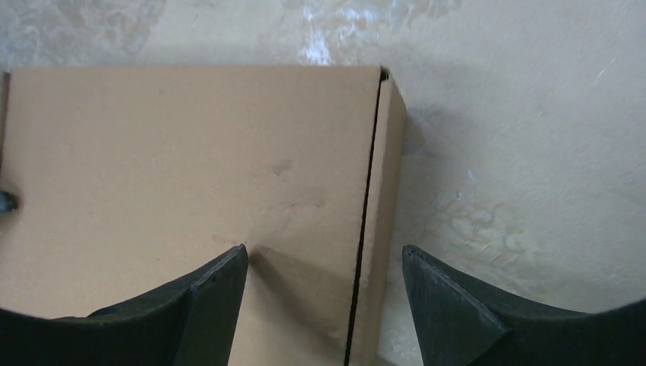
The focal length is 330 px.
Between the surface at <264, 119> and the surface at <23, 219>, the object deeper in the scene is the surface at <23, 219>.
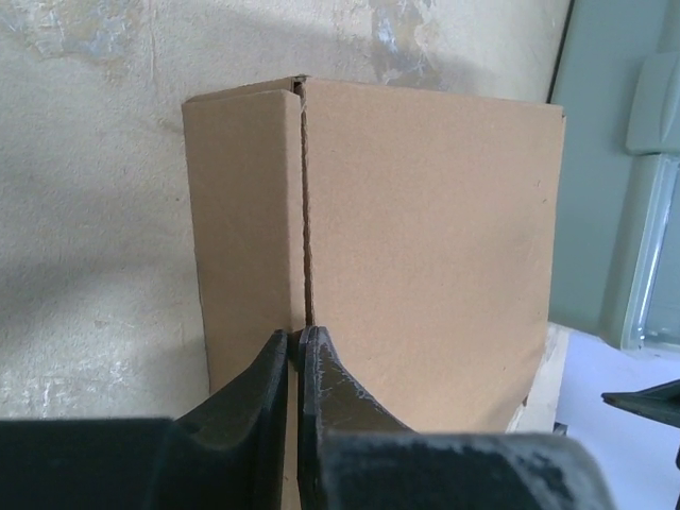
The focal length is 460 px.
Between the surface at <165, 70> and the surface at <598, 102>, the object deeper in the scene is the surface at <598, 102>.
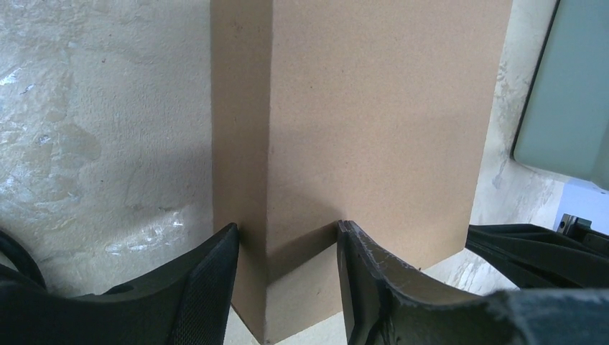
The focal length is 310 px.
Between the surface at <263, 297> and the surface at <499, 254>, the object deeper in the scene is the surface at <499, 254>.
